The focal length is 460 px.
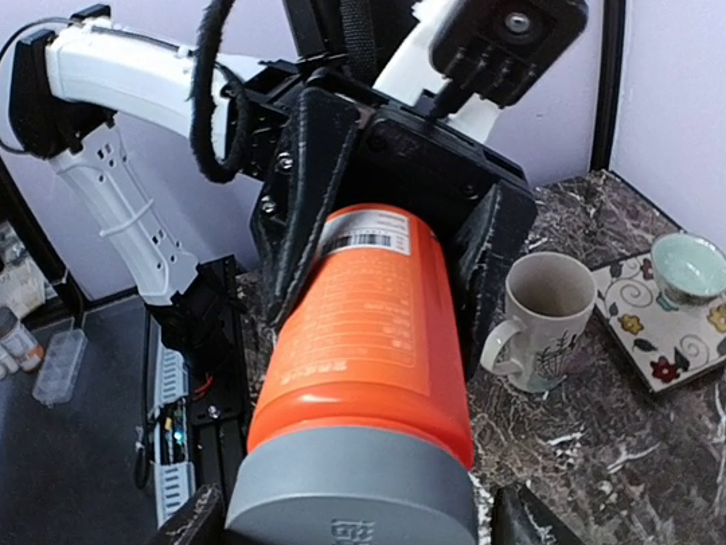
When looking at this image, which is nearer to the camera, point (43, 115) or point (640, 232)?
point (43, 115)

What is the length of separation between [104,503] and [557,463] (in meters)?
0.511

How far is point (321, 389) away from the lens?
0.085 metres

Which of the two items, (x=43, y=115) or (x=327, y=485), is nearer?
(x=327, y=485)

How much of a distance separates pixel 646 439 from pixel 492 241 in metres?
0.416

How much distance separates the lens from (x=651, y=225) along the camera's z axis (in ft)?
2.138

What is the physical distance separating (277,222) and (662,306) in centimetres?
56.0

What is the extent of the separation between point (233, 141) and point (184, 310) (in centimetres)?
26.6

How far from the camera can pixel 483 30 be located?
12.1 cm

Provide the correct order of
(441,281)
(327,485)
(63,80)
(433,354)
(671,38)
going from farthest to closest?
1. (671,38)
2. (63,80)
3. (441,281)
4. (433,354)
5. (327,485)

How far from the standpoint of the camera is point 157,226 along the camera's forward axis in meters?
0.438

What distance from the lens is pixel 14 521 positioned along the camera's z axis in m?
0.415

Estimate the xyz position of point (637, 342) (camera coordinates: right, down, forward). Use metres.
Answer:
(0.335, 0.085, 0.489)

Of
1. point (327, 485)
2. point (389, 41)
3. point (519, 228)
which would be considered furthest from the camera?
point (389, 41)

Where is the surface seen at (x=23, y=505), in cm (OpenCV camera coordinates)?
(-44.2, 30.2, 43.3)

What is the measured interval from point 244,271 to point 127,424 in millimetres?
310

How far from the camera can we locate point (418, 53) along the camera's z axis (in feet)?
0.525

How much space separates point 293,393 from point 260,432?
0.46 inches

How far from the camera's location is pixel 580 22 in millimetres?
110

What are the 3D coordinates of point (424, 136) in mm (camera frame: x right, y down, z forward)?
(22, -48, 157)

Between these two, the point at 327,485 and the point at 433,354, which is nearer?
the point at 327,485

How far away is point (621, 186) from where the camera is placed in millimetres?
736

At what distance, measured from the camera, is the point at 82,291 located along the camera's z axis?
0.692 metres
